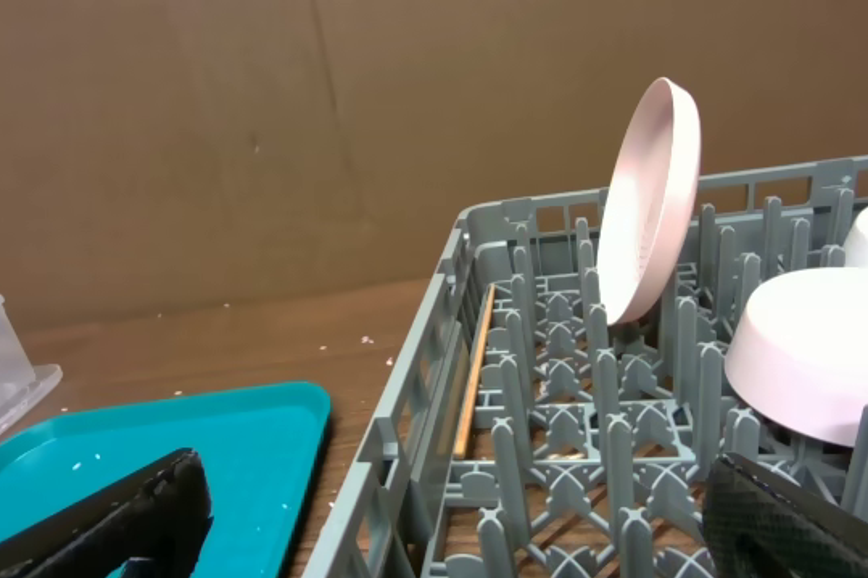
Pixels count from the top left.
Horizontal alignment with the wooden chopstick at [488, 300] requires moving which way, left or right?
Right.
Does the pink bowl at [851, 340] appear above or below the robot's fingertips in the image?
Above.
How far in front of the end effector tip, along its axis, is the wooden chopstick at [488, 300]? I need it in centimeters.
40 cm.
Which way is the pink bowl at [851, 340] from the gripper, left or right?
Right.
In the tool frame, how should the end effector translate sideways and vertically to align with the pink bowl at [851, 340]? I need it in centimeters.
19 cm right and 6 cm down.
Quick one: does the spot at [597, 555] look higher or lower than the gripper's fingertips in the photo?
Lower.
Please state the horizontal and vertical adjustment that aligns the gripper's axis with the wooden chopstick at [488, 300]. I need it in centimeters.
3 cm right and 16 cm down.
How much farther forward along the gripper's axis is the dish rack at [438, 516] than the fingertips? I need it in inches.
6 in.
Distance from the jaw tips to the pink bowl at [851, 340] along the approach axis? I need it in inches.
6 in.
